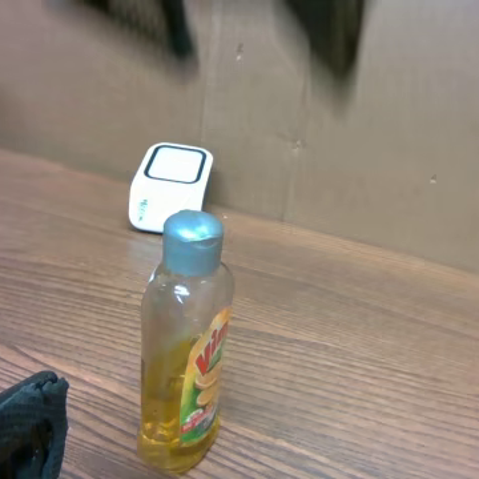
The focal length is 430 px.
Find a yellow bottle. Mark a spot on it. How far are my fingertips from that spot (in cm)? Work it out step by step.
Where the fingertips would meet: at (291, 396), depth ≈ 9.5 cm
Yellow bottle: at (192, 284), depth ≈ 22.3 cm
Forward = object depth − fingertip depth = 22.3 − 9.5 = 12.8 cm
Right of the fingertips ≈ -5.2 cm
Down from the fingertips ≈ -1.1 cm
Straight-line distance = √(forward² + right² + down²) = √(12.8² + (-5.2)² + (-1.1)²) = 13.9 cm
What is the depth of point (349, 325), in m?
0.447
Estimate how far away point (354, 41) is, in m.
0.543
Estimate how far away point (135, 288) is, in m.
0.442
